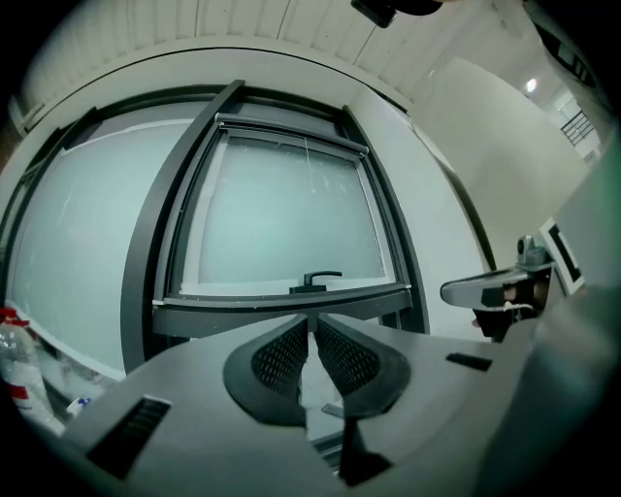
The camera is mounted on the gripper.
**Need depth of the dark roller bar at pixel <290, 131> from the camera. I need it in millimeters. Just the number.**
605

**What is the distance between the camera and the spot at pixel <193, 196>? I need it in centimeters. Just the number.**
39.8

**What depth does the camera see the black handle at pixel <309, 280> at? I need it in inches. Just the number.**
17.2

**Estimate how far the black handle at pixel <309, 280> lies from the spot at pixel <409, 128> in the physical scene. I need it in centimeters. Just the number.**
84.0

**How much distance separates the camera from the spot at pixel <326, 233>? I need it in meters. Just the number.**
0.565

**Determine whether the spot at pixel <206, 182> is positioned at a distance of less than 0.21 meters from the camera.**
Nope.

